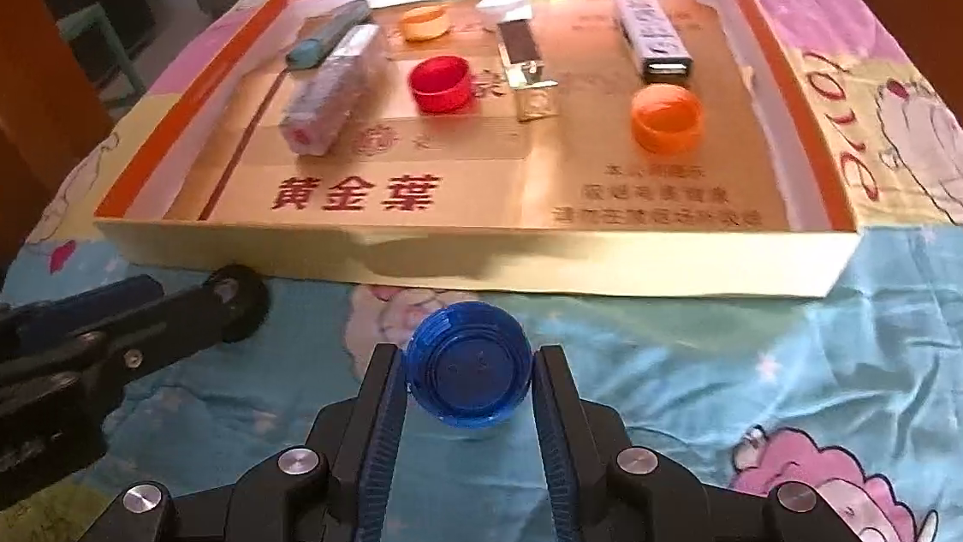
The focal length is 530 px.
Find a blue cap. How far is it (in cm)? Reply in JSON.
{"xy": [466, 361], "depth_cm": 12.3}
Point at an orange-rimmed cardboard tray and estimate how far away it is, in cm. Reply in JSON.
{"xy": [475, 199], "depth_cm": 20.4}
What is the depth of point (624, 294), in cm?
16.2
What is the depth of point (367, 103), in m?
0.255
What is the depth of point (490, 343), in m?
0.123
